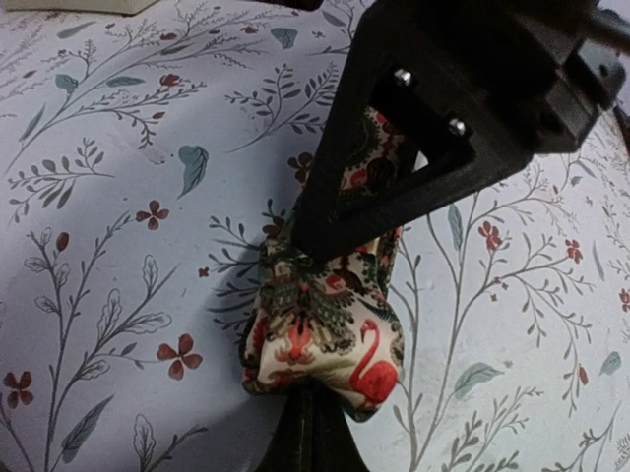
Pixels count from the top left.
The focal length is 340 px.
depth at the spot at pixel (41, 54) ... 16 centimetres.
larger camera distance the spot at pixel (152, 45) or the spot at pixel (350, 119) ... The spot at pixel (152, 45).
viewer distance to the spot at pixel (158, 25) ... 19 centimetres.
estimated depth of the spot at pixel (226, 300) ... 11 centimetres.
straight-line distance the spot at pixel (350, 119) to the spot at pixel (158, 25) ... 19 centimetres.
